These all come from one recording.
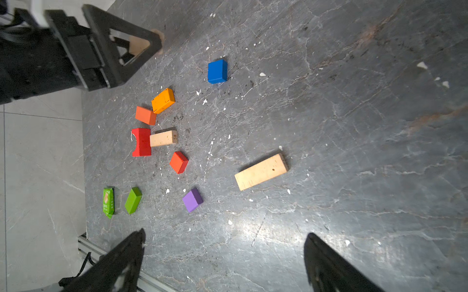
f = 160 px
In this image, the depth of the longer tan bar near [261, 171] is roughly 9.1 in.
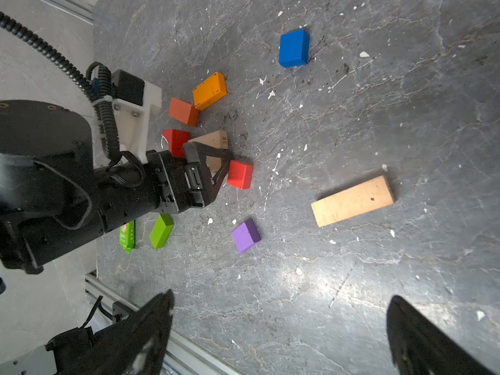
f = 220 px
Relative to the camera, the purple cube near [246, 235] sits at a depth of 11.0 in.
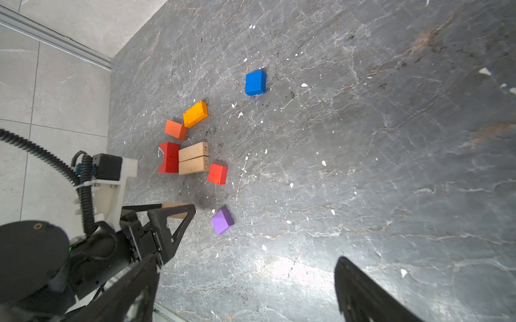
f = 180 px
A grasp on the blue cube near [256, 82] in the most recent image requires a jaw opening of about 1.3 in.
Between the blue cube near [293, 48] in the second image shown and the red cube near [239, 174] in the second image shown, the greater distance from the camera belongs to the red cube.
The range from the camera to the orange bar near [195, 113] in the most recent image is 14.1 in.
